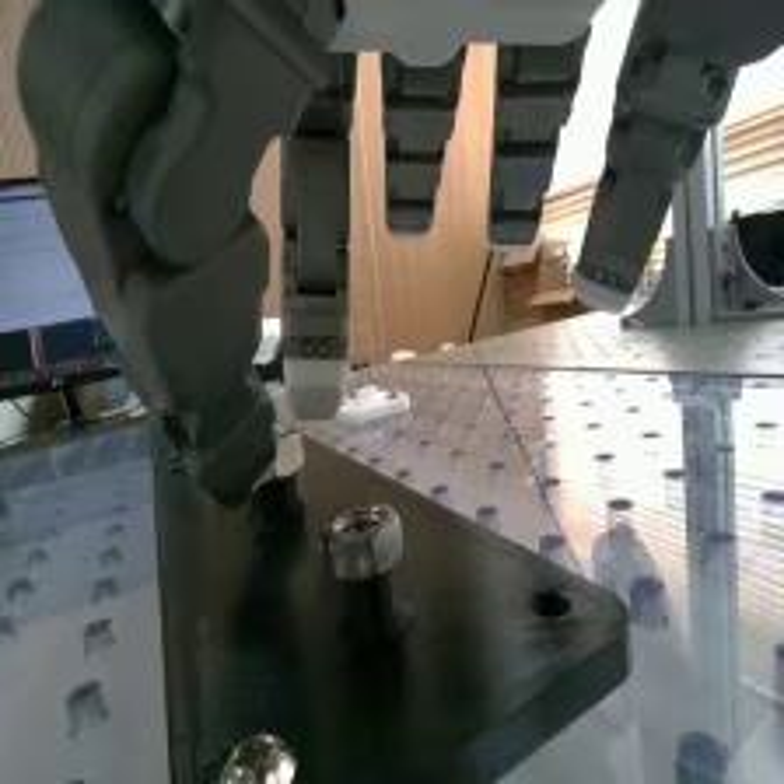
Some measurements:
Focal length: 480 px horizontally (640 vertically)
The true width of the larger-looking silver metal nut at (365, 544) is 0.01 meters.
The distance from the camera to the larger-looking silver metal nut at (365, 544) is 0.08 meters.
